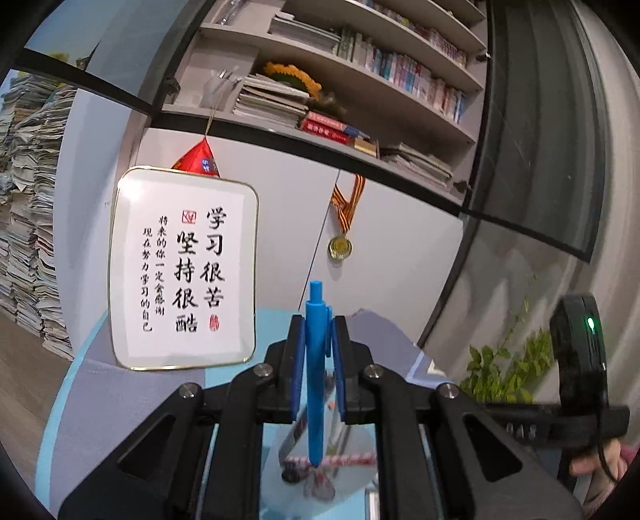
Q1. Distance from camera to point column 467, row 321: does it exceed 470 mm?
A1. yes

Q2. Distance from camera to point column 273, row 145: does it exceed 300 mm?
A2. yes

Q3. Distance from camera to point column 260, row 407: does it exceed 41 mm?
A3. yes

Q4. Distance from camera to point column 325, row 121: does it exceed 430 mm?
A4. yes

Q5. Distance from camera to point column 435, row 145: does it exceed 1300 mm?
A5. no

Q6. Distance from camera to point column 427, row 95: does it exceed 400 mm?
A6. yes

